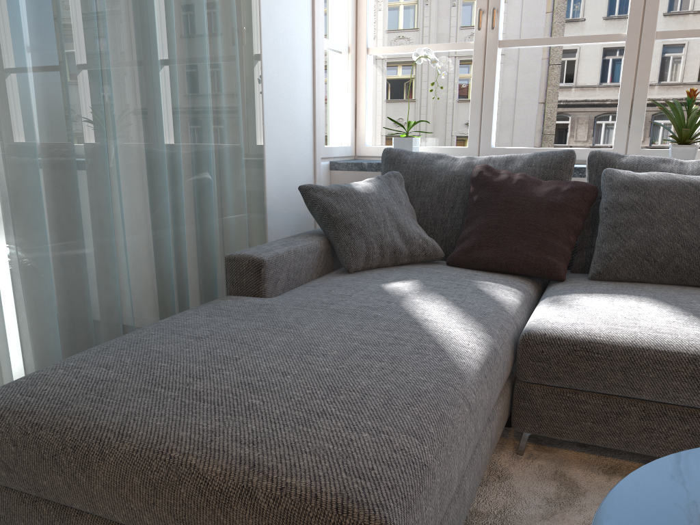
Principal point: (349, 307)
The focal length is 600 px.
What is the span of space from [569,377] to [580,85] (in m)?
58.6

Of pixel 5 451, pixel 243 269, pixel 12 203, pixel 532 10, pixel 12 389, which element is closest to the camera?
pixel 5 451

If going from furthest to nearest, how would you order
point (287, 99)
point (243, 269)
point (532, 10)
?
point (532, 10) → point (287, 99) → point (243, 269)

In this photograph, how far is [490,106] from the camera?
3016mm

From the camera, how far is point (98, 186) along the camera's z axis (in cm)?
174

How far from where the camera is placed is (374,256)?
90.0 inches

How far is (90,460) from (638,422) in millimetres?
1347

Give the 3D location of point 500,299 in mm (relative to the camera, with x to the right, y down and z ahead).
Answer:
(484, -29, 1942)

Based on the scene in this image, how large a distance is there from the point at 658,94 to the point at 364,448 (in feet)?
190

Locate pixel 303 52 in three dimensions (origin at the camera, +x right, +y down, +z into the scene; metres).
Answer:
(-0.21, -1.15, 2.73)

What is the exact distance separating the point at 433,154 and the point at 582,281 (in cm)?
89

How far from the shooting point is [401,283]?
208 cm

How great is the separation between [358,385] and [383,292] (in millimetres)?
766

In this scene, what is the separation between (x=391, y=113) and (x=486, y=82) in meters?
61.0

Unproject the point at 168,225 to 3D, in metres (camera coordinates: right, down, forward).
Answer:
(-0.61, -0.28, 2.04)

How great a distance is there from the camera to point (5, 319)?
1522mm

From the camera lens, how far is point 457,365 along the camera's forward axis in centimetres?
138

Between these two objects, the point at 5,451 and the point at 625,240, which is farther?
the point at 625,240

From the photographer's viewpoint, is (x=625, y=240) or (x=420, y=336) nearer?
(x=420, y=336)

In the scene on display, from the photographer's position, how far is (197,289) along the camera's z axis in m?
2.22

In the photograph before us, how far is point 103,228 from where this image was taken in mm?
1782

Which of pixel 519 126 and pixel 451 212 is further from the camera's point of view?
pixel 519 126

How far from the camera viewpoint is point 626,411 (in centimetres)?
163
